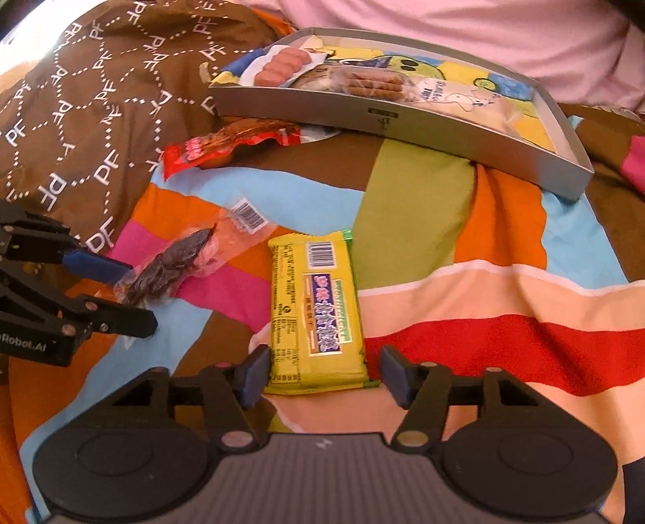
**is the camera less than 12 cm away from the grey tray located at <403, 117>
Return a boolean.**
False

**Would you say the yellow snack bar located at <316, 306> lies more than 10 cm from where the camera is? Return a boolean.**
True

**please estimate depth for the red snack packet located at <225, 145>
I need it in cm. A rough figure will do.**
22

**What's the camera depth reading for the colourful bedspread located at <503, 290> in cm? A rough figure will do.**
17

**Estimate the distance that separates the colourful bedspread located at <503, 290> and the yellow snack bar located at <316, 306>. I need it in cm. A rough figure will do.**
12

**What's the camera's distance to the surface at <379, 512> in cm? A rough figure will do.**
4

